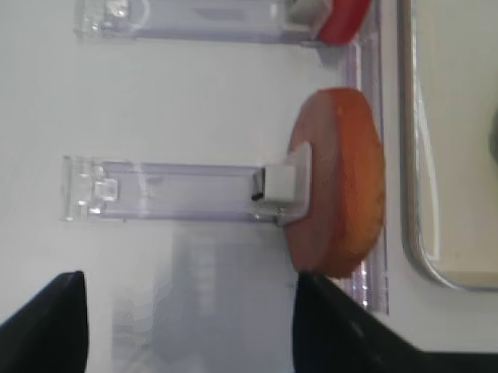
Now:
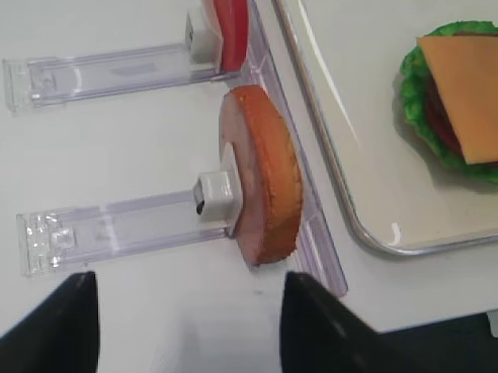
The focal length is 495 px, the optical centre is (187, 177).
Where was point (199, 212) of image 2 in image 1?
[254, 200]
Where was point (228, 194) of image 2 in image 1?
[292, 192]
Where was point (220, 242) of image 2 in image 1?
[265, 227]
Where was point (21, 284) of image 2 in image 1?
[60, 226]
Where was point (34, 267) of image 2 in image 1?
[73, 213]
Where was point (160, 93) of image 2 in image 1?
[241, 48]
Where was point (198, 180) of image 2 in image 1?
[262, 169]
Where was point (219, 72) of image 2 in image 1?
[314, 38]
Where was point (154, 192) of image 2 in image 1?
[210, 160]
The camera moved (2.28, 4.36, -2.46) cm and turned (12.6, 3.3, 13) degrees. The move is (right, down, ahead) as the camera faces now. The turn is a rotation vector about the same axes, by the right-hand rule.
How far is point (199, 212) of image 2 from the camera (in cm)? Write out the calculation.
Same point in image 1: (254, 200)
Lens distortion: small
With the camera's turn undone = (254, 200) rotated by (-12.6, -3.3, -13) degrees = (243, 297)
Disparity in y = 297 - 212 = 85 px
Pixels from centre = 297 - 177 = 120 px
Depth = (focal length * move down - pixels from centre * move ahead) / disparity = (495 * 4.36 - 120 * (-2.46)) / 85 = (2158.2 - (-295.2)) / 85 = 2453.4 / 85 = 28.9 cm
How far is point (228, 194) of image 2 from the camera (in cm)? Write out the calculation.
Same point in image 1: (292, 192)
Lens distortion: small
With the camera's turn undone = (292, 192) rotated by (-12.6, -3.3, -13) degrees = (278, 280)
Disparity in y = 280 - 194 = 86 px
Pixels from centre = 280 - 177 = 103 px
Depth = (focal length * move down - pixels from centre * move ahead) / disparity = (495 * 4.36 - 103 * (-2.46)) / 86 = (2158.2 - (-253.38)) / 86 = 2411.58 / 86 = 28.0 cm
